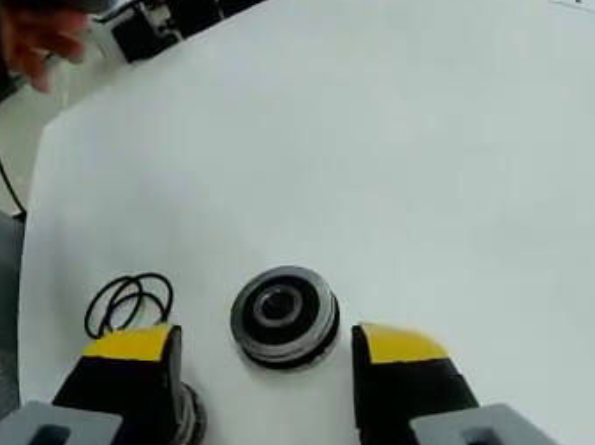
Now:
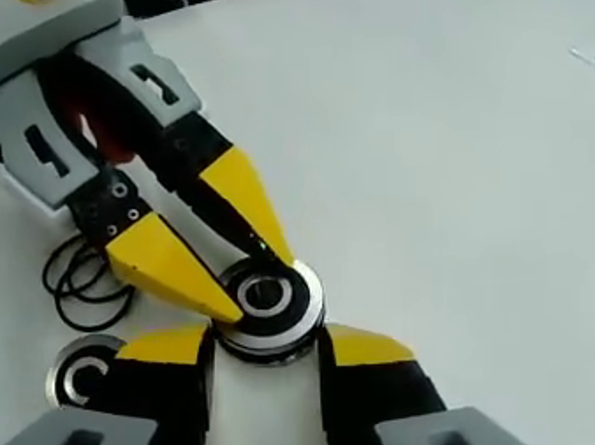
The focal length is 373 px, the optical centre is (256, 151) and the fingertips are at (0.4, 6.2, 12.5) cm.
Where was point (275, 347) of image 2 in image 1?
[292, 353]
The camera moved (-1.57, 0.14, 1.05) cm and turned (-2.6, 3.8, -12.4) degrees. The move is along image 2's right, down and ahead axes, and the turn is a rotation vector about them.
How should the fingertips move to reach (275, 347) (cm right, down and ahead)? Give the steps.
Match in image 1: (292, 353)
Lens distortion: too large to triangulate
Depth by eye: about 11.0 cm
Right of the camera: about 0.6 cm
Down from the camera: about 6.4 cm
From the fingertips = (right, down, depth) - fingertips = (0.6, 6.4, 11.0) - (0.4, 6.2, 12.5) = (0.2, 0.2, -1.5) cm
If I closed now, would that point be between the fingertips? yes
